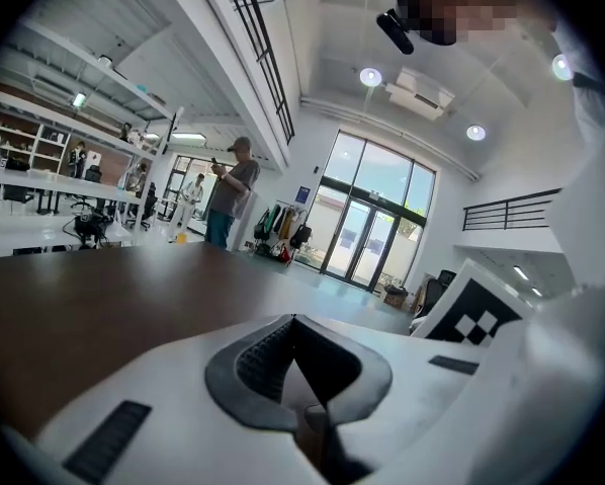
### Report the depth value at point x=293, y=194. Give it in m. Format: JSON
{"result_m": 3.86}

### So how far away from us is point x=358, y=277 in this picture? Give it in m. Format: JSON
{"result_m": 4.08}

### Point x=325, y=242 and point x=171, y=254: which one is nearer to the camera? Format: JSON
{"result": "point x=171, y=254"}

